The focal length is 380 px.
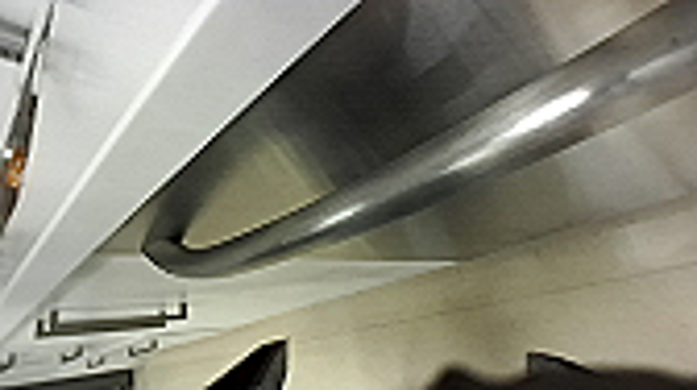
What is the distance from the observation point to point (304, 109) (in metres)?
0.200

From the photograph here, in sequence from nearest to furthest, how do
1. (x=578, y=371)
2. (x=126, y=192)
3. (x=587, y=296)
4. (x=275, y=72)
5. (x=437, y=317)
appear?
(x=578, y=371), (x=275, y=72), (x=126, y=192), (x=587, y=296), (x=437, y=317)

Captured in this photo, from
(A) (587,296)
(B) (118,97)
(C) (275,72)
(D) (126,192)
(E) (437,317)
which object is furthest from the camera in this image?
(E) (437,317)

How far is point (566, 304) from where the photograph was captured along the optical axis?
2.553 feet

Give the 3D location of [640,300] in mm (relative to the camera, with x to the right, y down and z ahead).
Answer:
(550, 199, 701)

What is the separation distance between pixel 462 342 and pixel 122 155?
0.902 meters

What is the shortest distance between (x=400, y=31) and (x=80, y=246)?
306 millimetres

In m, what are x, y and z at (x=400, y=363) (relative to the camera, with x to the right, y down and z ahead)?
(0.143, 0.458, 1.017)

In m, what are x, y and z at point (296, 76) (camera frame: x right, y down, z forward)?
(-0.024, -0.056, 0.176)

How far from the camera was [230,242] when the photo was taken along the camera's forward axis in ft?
0.820

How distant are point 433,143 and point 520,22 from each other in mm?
72

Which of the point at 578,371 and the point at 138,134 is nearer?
the point at 578,371

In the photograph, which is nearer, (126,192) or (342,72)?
(342,72)

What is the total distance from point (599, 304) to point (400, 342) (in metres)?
0.493

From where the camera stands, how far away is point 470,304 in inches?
35.83

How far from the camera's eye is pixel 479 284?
2.971ft

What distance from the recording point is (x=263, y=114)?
0.652ft

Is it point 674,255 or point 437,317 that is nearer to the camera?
point 674,255

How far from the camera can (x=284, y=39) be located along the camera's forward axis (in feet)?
0.455

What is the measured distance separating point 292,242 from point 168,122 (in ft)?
0.282

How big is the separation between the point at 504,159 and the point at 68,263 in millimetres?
385

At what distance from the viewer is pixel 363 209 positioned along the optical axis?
170mm

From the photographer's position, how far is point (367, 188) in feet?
0.552
